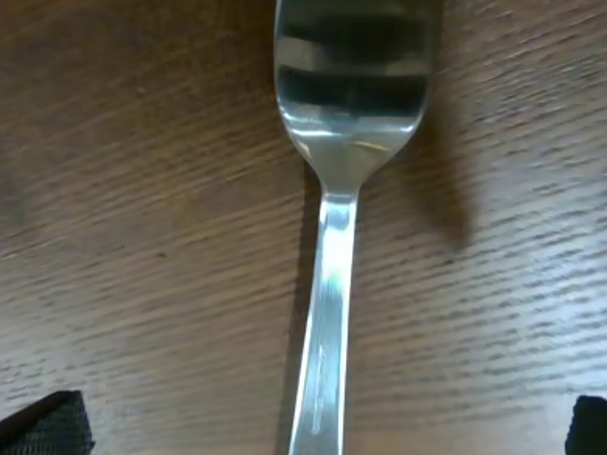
What is the two-direction offset between the gripper axis and the loose fork seen at column 345, row 83? (Unit: m) Digits only. Count right and down as positive.
0.004, -0.059

What distance along the pointing axis separates the jaws from the loose fork seen at column 345, row 83? (Unit: m) Digits only.
0.016

